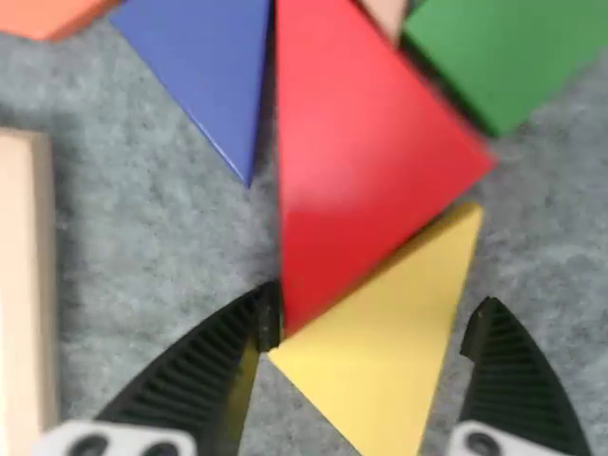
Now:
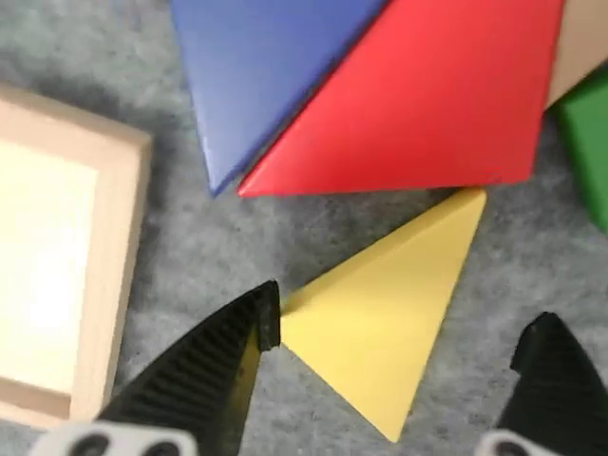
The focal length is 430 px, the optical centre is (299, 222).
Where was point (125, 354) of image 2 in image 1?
[64, 400]
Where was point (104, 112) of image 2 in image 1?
[2, 124]
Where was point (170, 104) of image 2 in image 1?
[62, 103]
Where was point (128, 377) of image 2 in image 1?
hidden
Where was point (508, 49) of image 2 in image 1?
out of view
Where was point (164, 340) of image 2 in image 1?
[105, 375]
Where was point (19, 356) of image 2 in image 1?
out of view
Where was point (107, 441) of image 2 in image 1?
on the gripper
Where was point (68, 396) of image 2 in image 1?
out of view
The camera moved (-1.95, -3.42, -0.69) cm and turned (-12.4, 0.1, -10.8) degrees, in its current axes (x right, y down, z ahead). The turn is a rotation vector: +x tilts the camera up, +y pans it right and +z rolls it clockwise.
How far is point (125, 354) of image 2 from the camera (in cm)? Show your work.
In image 1: (64, 400)
Lens distortion: small
Corrected for the turn = (64, 400) rotated by (12.4, -0.1, 10.8) degrees = (56, 255)
Parallax in y = 255 − 354 = -99 px
Pixels from centre = 255 − 222 = 33 px
Depth = (focal length × move down − pixels from centre × move ahead) ÷ parallax = (430 × (-3.42) − 33 × (-0.69)) ÷ (-99) = (-1470.6 − (-22.77)) ÷ (-99) = -1447.83 ÷ (-99) = 14.6 cm
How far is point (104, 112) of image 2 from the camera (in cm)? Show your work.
In image 1: (2, 124)
Lens distortion: small
Corrected for the turn = (2, 124) rotated by (12.4, -0.1, 10.8) degrees = (8, -42)
Parallax in y = -42 − 112 = -154 px
Pixels from centre = -42 − 222 = -264 px
Depth = (focal length × move down − pixels from centre × move ahead) ÷ parallax = (430 × (-3.42) − (-264) × (-0.69)) ÷ (-154) = (-1470.6 − 182.16) ÷ (-154) = -1652.76 ÷ (-154) = 10.7 cm
